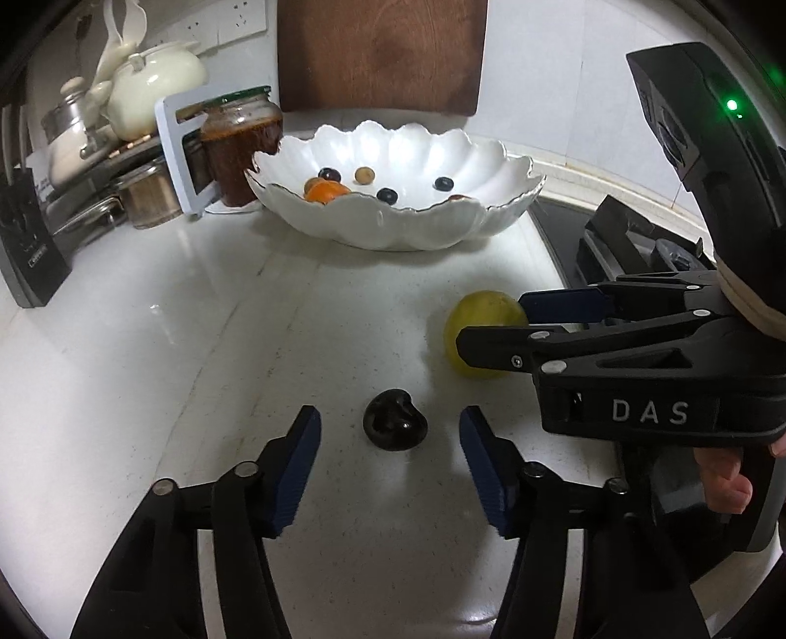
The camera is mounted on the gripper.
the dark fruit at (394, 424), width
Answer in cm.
Around 2.5 cm, I'd say.
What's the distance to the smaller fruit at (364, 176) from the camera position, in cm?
It's roughly 31.3 cm from the lens.
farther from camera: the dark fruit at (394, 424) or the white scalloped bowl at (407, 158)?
The white scalloped bowl is more distant.
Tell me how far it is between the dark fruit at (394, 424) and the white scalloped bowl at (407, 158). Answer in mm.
Just about 351 mm.
